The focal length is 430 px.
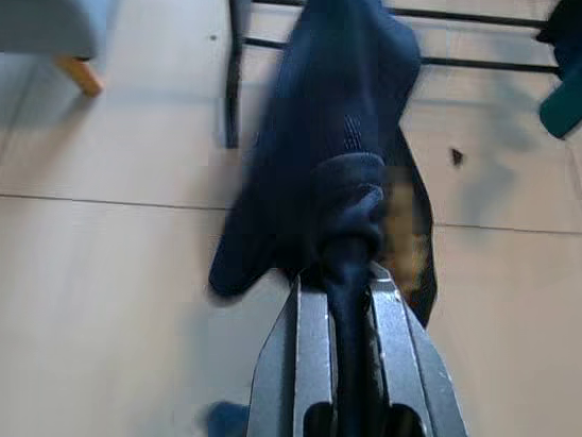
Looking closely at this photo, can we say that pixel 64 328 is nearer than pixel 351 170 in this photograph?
No

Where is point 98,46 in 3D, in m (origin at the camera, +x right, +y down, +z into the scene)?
(-0.305, -0.273, 0.683)

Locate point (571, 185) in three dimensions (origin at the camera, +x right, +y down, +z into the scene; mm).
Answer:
(502, -59, 732)

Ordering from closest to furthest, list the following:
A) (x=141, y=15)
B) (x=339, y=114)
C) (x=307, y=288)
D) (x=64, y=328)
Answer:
(x=307, y=288) < (x=339, y=114) < (x=64, y=328) < (x=141, y=15)

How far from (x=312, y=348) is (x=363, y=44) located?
0.294 ft

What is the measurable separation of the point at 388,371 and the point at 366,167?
0.05 meters

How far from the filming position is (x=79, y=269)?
2.106 feet

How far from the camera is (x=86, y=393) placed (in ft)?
1.91

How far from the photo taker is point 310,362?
0.07m

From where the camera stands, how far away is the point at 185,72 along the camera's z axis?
77.2 cm

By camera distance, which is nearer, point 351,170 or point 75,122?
point 351,170

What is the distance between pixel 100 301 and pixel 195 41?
1.601 feet

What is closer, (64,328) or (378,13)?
(378,13)

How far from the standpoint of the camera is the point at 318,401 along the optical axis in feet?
0.22

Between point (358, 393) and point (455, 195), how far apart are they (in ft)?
2.28

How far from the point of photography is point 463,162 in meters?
0.74

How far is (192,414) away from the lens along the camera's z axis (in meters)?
0.57

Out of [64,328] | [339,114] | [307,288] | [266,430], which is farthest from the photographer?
[64,328]

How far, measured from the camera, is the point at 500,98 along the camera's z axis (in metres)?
0.78

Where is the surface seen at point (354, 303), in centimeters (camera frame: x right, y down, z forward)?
(1.3, 1.7, 8.5)

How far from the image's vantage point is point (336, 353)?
0.08 metres

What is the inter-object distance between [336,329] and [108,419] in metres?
0.60

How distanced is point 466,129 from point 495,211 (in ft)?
0.53
